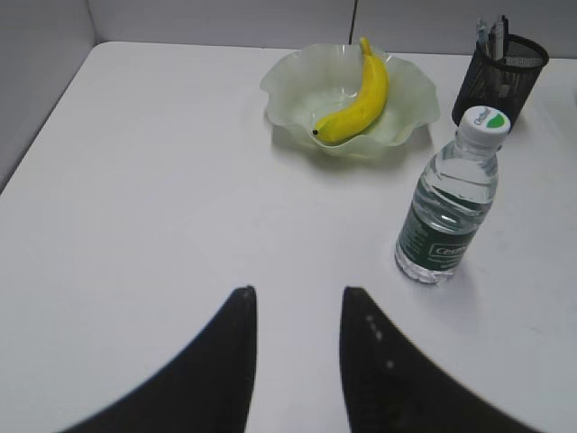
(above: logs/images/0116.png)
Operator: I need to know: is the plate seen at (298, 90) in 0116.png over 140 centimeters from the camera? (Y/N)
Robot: N
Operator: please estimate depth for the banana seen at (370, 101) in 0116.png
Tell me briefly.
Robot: Roughly 55.5 centimeters from the viewpoint.
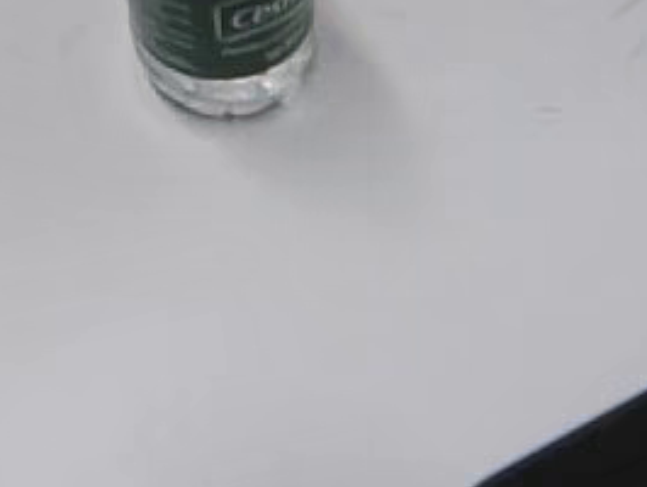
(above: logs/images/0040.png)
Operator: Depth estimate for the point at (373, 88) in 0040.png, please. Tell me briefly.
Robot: Estimated at 39.4 centimeters.
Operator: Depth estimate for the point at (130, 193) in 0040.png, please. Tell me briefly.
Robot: It's 37.6 centimeters away.
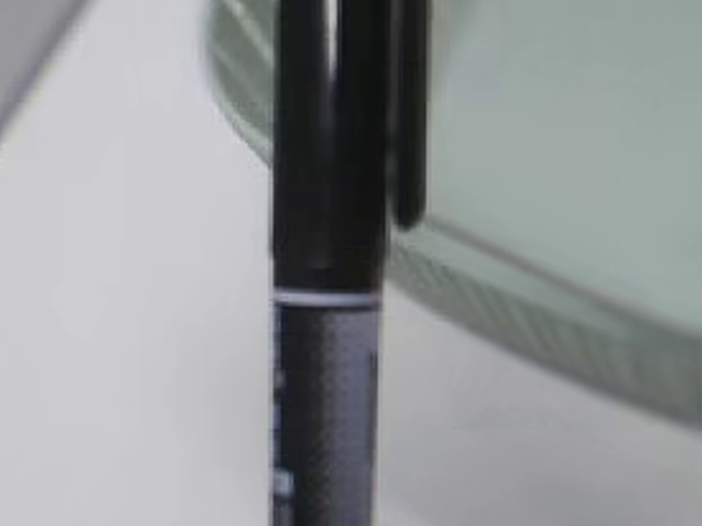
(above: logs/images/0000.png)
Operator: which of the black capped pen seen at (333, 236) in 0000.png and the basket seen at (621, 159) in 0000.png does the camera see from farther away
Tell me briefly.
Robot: I think the basket.
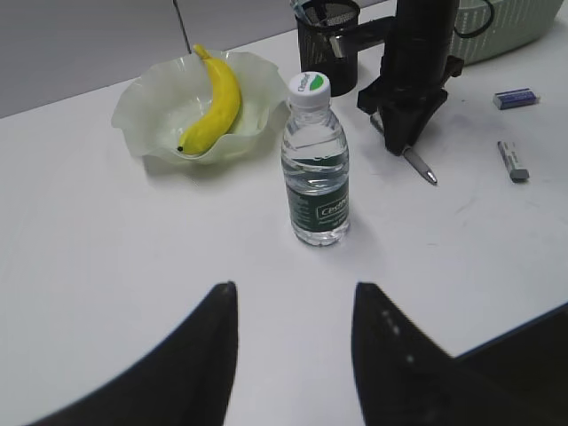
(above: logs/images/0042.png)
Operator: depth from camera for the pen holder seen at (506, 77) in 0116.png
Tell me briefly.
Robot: The depth is 51.1 centimeters.
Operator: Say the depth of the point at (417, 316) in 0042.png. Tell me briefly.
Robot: The depth is 37.3 centimeters.
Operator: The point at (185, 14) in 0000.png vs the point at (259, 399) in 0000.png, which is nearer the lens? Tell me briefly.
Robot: That's the point at (259, 399) in 0000.png.
